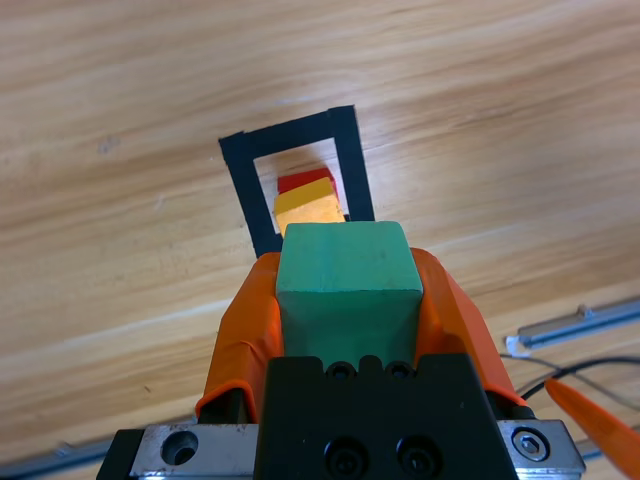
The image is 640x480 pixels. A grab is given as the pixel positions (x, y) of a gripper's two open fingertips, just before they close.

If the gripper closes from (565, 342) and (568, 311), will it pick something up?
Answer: Yes

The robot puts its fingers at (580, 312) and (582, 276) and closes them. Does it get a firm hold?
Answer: No

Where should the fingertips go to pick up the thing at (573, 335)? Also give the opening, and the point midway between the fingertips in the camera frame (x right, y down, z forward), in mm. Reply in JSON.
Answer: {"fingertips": [[565, 310], [566, 343]], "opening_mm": 42, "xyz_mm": [246, 84, 388]}

